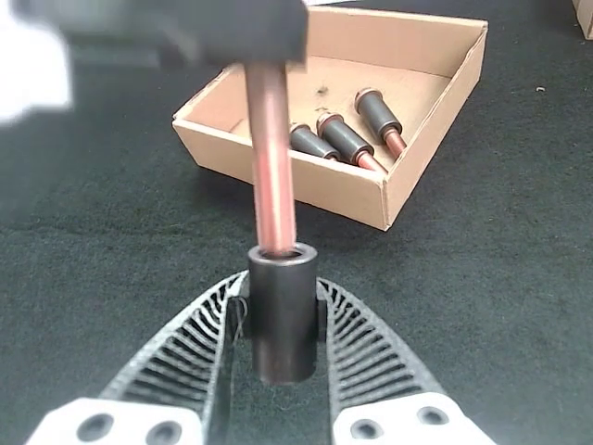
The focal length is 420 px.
Looking at the upright black sleeve at 283,320 and the cardboard box at 306,188, the one further back is the cardboard box.
Measured in 3D, the distance from the cardboard box at 306,188 to the upright black sleeve at 283,320 is 14 centimetres.
In this image, the point at 514,100 is behind the point at 356,230 by roughly 4 centimetres.
Seen from the camera, the point at 362,194 lies at a depth of 22 centimetres.
